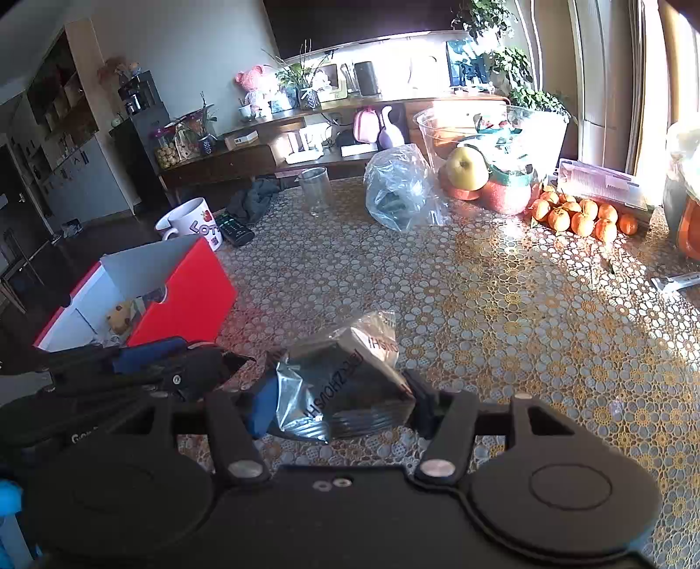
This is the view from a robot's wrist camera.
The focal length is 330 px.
<question>ok so the black remote near [234, 228] and the red box near [184, 289], which one is further away from the camera in this shot</question>
<answer>black remote</answer>
<question>how far away is the silver-black foil packet near [346, 385] from the camera in this shot
In inches, please.</question>
<answer>4.9</answer>
<question>In terms of distance to the camera, which is greater: the spot at [377, 141] or the spot at [351, 346]?</question>
<answer>spot at [377, 141]</answer>
<question>Need the closer of the spot at [196, 122] and the spot at [495, 122] to the camera.</question>
<answer>spot at [495, 122]</answer>
